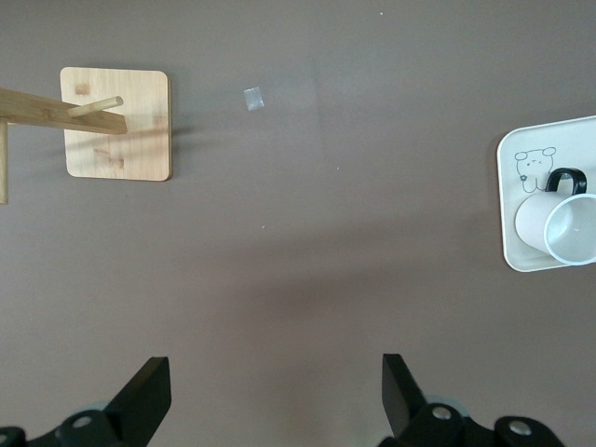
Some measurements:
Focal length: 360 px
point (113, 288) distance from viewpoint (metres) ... 0.594
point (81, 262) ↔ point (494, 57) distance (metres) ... 0.707
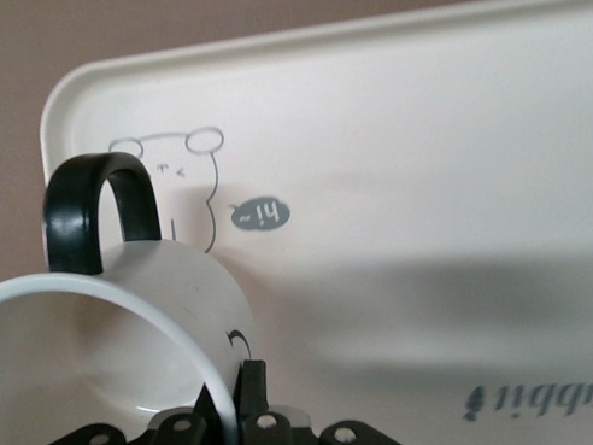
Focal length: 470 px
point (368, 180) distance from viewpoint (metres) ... 0.218
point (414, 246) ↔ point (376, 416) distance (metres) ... 0.083
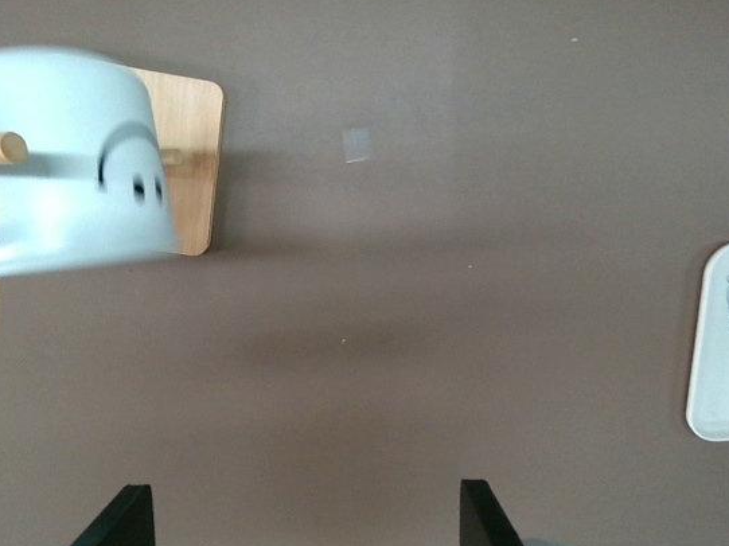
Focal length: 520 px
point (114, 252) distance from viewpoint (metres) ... 0.224
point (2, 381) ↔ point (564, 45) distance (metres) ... 0.641
